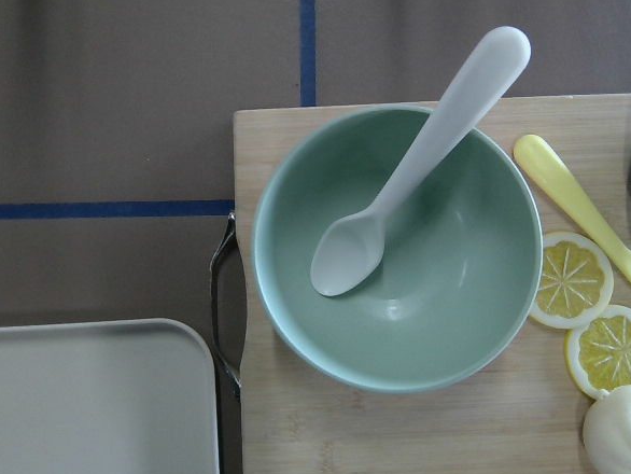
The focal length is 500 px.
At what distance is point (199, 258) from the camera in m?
0.326

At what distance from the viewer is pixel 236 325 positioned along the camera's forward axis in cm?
32.3

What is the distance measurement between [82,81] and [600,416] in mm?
385

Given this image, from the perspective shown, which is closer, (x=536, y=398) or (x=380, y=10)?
(x=536, y=398)

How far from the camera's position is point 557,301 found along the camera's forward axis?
0.989ft

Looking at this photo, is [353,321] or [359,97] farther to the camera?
[359,97]

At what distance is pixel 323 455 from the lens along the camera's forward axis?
30.2cm

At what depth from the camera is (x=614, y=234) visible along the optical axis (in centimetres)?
30.4

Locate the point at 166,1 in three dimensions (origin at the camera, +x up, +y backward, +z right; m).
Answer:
(0.158, -0.335, -0.100)

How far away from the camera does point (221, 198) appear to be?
12.90 inches

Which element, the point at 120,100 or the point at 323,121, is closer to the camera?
the point at 323,121

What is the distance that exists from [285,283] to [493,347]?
106mm

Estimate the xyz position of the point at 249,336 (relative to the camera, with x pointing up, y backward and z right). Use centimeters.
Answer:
(-6.2, -30.8, -4.1)

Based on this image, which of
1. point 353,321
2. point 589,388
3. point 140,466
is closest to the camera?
point 353,321

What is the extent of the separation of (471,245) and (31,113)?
0.294 meters

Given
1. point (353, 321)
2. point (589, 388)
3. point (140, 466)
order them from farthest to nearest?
point (140, 466) → point (589, 388) → point (353, 321)

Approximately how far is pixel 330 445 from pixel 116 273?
175 millimetres

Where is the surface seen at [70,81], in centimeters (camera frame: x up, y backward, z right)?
(10.4, -33.5, -16.3)

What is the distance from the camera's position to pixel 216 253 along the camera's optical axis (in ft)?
1.050

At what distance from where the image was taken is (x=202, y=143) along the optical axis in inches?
12.98

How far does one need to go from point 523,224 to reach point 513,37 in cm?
8.6

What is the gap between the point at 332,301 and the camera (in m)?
0.280

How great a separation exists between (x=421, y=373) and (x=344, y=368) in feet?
0.123
